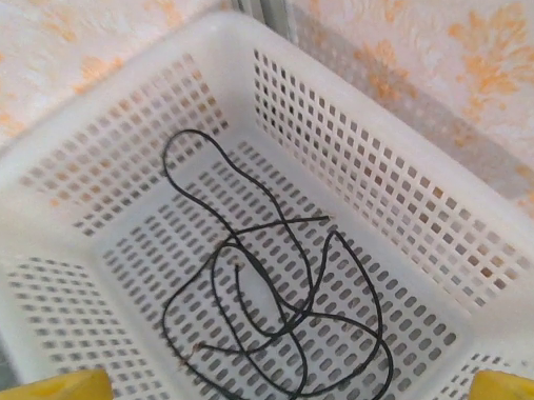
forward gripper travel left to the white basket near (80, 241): 9.8 inches
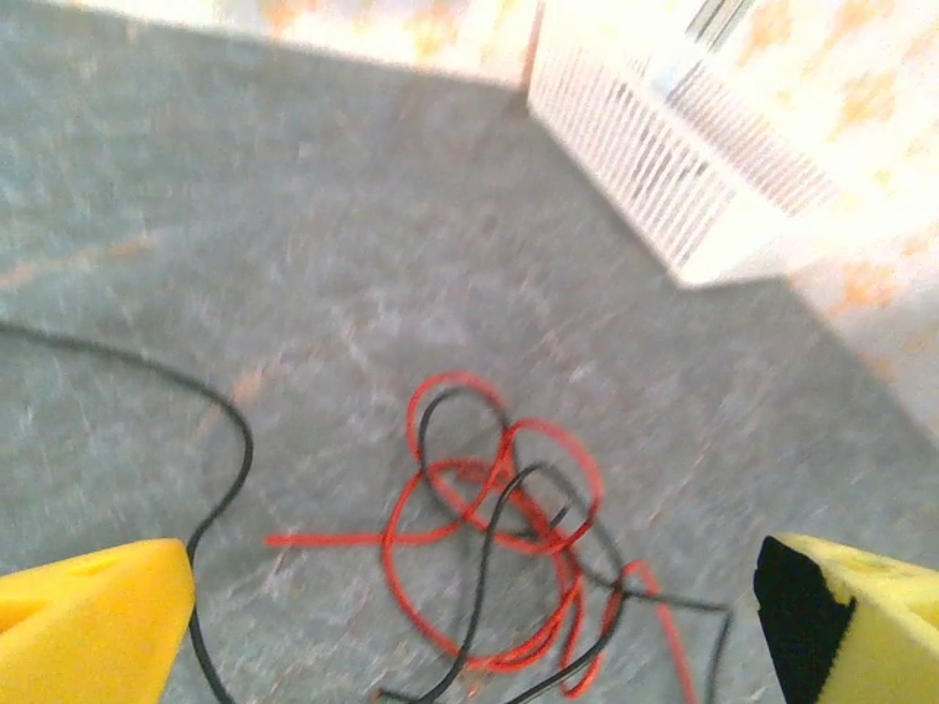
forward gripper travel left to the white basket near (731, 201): 14.1 inches
